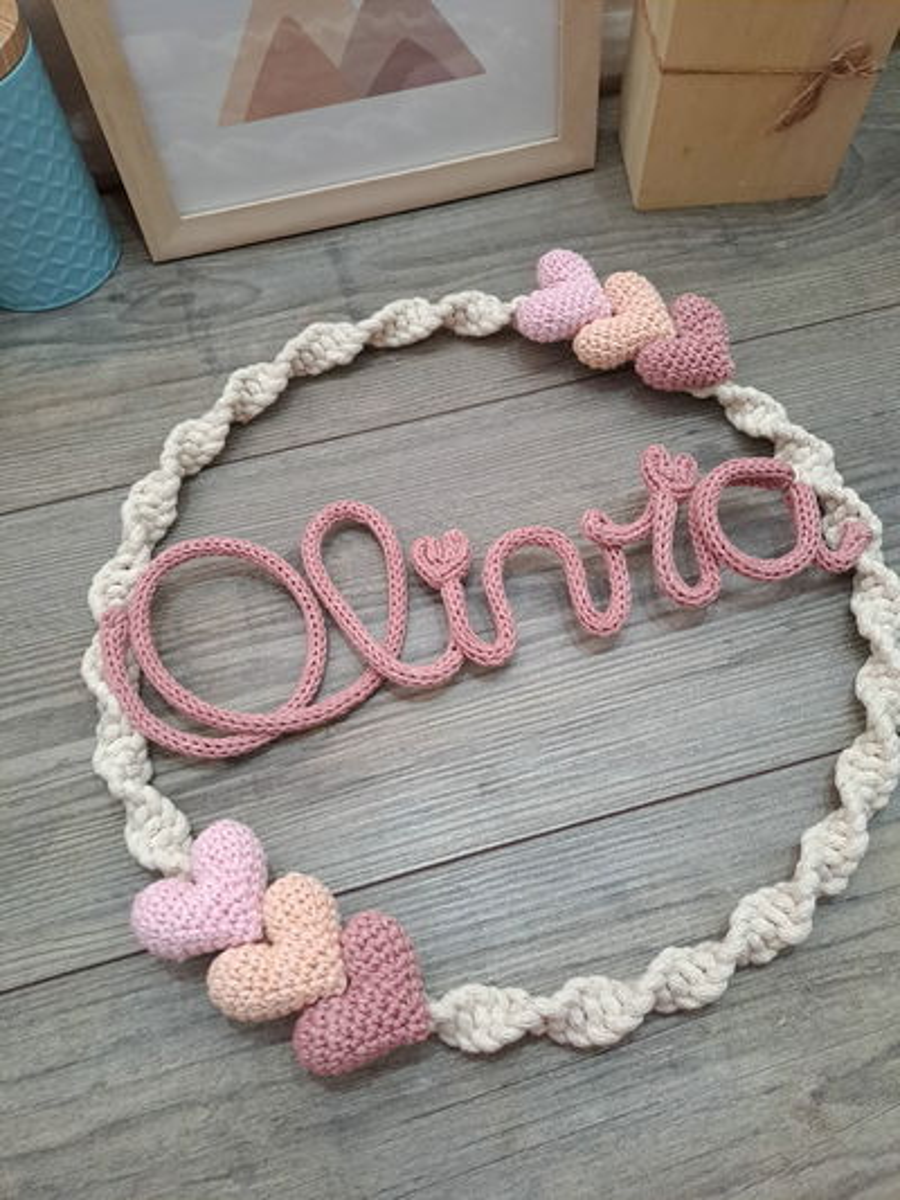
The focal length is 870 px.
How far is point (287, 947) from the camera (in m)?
0.265
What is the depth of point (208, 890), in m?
0.273
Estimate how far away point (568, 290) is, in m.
0.394
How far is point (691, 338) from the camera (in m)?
0.378
